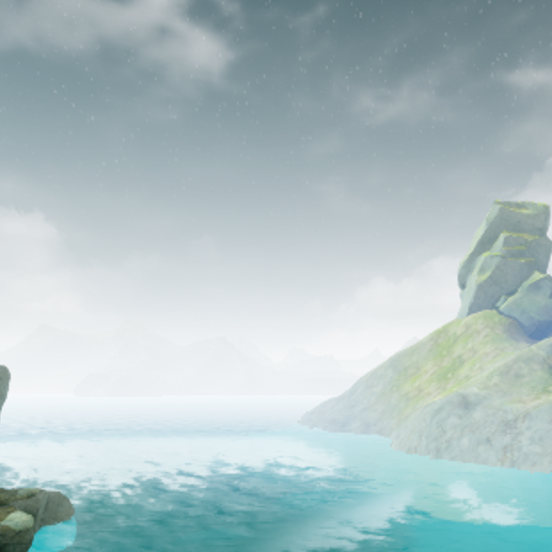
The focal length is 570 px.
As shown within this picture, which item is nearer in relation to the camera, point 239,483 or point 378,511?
point 378,511

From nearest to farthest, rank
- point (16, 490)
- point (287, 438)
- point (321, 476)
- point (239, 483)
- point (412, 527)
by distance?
1. point (16, 490)
2. point (412, 527)
3. point (321, 476)
4. point (239, 483)
5. point (287, 438)

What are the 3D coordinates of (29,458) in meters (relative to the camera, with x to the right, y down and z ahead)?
(-30.22, 22.65, 67.84)

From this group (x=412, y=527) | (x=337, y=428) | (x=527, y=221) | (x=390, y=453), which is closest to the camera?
(x=412, y=527)

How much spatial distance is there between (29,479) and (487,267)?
5543cm

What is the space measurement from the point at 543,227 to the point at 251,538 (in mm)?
49921

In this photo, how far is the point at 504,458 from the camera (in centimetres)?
3191

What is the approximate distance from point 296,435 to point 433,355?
17040mm

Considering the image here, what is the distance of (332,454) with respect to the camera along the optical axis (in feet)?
169

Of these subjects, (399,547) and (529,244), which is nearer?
(399,547)

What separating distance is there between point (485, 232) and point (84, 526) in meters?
52.1

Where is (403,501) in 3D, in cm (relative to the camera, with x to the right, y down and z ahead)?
(772, 1379, 3376)

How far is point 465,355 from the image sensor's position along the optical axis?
54388 mm

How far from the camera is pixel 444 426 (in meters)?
37.0

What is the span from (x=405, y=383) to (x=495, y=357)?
1094cm

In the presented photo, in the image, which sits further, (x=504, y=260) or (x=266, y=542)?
(x=504, y=260)

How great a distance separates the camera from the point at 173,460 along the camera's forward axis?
200 feet

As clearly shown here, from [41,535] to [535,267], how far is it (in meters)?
58.1

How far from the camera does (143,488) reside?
182 feet

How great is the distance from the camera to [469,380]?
47.9 metres

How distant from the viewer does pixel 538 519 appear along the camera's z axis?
2581 cm

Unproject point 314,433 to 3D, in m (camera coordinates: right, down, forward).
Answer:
(3.87, 16.15, 56.55)

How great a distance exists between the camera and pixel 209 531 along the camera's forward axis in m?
33.2
